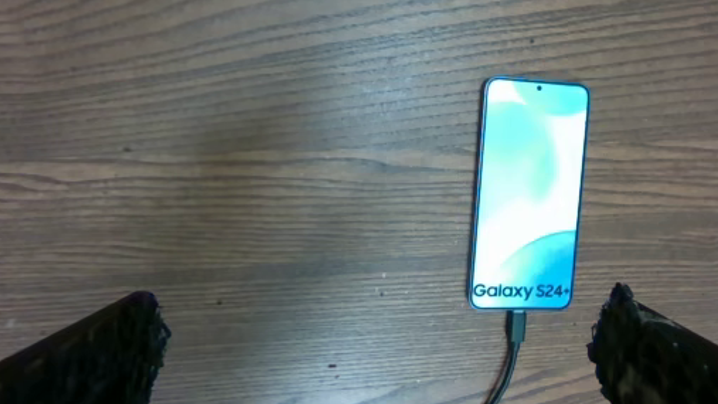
Input: I need the distance from the fingertips to the phone at (533, 111).
1: 13 centimeters
2: 7 centimeters
3: 24 centimeters
4: 4 centimeters
Output: 3: 24 centimeters
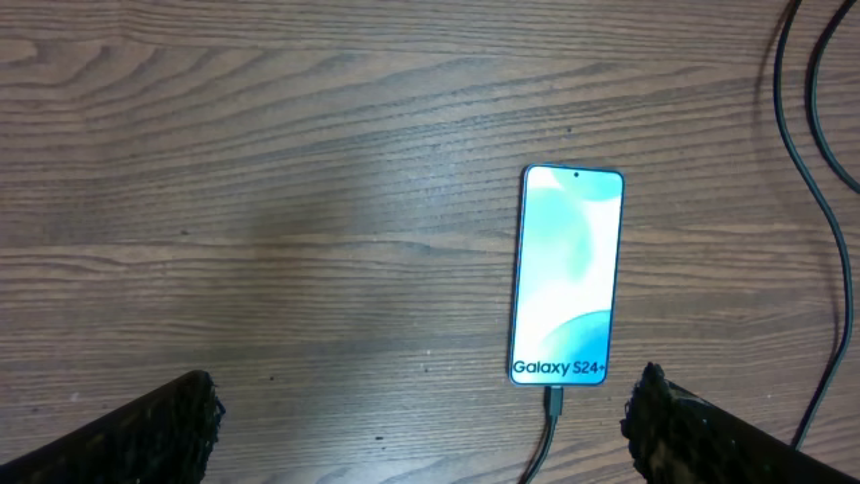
Input: I need the distance from the fingertips to the phone at (571, 195).
1: 80 centimeters
2: 24 centimeters
3: 145 centimeters
4: 44 centimeters
Output: 2: 24 centimeters
